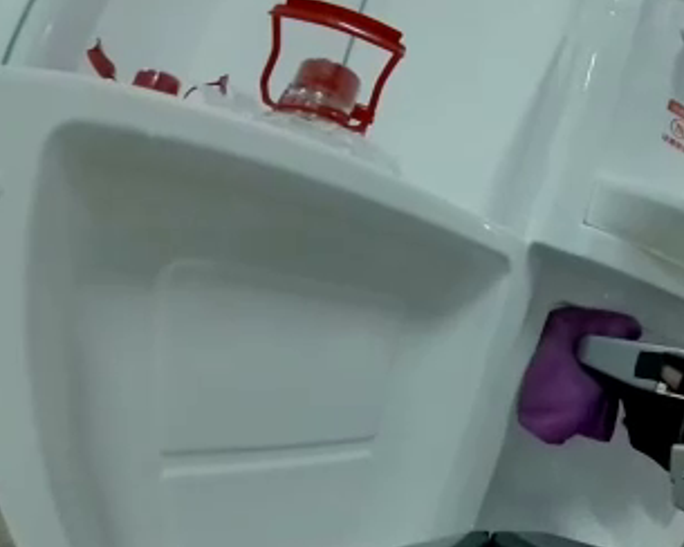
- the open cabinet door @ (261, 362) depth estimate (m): 0.193
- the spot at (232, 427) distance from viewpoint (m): 0.190
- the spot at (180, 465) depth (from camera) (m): 0.179
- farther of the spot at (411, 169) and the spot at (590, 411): spot at (411, 169)
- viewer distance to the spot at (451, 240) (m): 0.194
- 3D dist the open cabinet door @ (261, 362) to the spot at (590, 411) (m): 0.229
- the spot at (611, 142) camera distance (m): 0.199
